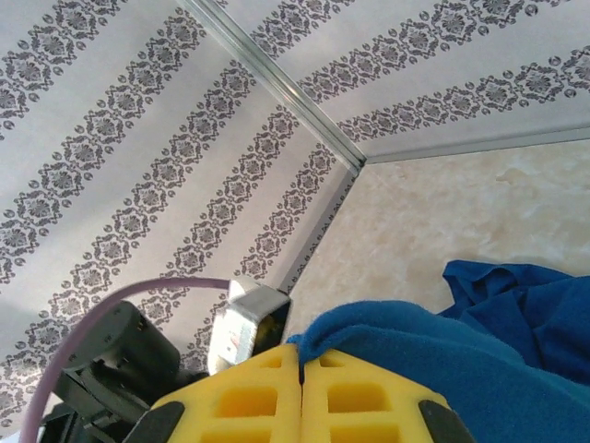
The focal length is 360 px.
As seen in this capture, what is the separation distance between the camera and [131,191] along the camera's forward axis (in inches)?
26.71

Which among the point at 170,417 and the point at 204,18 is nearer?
the point at 170,417

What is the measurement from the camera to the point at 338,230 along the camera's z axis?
0.78m

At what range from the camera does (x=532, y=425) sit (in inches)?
3.67

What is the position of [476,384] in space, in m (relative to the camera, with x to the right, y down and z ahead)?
(0.046, 0.041, 0.092)

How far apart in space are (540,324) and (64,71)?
0.77 m

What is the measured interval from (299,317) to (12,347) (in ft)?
1.62

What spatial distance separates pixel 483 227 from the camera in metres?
0.52

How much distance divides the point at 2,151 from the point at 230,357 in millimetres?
591

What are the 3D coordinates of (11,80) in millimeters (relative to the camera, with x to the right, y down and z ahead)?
(-455, -232, 575)

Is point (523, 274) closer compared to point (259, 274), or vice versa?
point (523, 274)

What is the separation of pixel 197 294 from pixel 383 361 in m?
0.71

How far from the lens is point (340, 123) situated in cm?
84.2

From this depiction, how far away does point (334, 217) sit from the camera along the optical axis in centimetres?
84.6

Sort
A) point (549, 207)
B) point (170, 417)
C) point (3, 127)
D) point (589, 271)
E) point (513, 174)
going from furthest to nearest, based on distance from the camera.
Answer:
point (3, 127) → point (513, 174) → point (549, 207) → point (589, 271) → point (170, 417)

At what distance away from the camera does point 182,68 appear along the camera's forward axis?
2.319 feet

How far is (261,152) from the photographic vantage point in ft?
2.64
